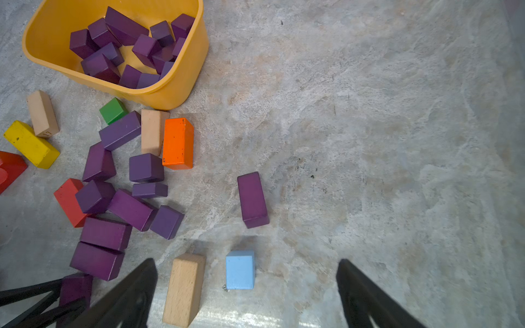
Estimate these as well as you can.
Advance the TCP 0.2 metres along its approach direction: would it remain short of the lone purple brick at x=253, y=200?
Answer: Nope.
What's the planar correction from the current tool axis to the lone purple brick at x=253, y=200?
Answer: Right by 0.001 metres and down by 0.059 metres.
